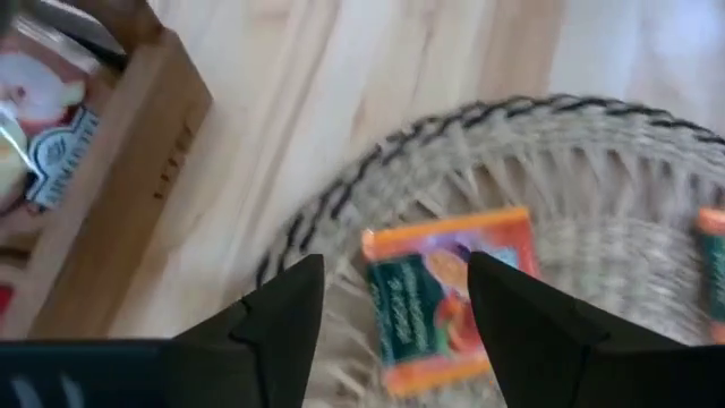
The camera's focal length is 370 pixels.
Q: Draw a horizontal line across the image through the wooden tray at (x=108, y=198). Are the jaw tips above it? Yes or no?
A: no
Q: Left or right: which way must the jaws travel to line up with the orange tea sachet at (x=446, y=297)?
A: right
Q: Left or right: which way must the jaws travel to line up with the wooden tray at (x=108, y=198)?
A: left
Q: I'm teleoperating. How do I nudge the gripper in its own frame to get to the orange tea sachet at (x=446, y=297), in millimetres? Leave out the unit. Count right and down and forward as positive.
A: [24, 32, 34]
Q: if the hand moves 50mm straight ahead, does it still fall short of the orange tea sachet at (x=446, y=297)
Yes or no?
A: no
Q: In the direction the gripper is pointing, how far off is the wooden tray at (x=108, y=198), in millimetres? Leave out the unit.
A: 14
